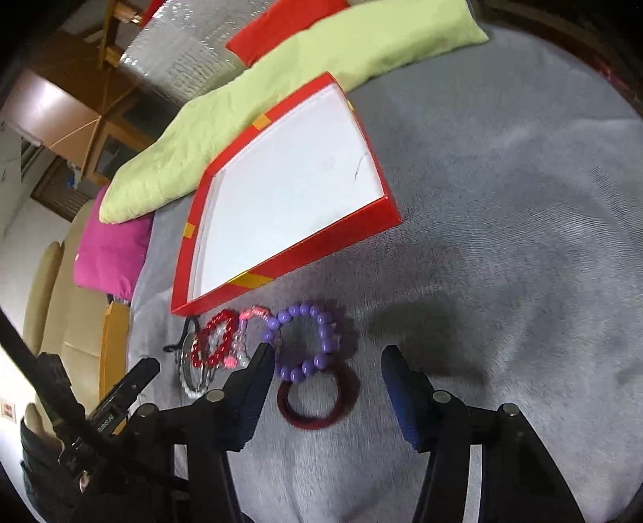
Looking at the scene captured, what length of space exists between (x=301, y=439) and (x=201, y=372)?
0.411 ft

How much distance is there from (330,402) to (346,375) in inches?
0.79

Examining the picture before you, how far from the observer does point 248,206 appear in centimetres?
25.9

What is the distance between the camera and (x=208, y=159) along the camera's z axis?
357 millimetres

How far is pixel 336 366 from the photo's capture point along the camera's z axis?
0.470ft

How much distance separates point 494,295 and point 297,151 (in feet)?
0.774

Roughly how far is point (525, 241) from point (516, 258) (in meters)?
0.013

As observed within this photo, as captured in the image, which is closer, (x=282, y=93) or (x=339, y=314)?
(x=339, y=314)

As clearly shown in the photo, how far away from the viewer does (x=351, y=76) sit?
0.241 metres

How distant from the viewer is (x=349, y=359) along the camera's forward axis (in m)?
0.141

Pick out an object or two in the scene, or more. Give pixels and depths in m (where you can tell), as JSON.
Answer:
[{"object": "dark red ring band", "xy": [311, 421]}, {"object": "white floor", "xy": [288, 181], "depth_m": 0.232}, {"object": "orange box", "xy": [114, 346]}, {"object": "red bead bracelet", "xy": [219, 322]}, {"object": "purple bead bracelet", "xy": [327, 338]}]

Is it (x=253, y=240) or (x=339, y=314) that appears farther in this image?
(x=253, y=240)

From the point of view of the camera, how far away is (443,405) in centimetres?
6.9

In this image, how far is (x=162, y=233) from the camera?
1.529 feet

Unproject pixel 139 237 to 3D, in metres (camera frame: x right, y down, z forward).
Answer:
(-0.485, -0.121, 0.500)

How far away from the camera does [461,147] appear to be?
0.146 metres

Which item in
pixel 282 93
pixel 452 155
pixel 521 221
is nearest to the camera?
pixel 521 221

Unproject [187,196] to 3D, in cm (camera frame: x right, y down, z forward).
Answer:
(-29.4, -18.4, 44.2)
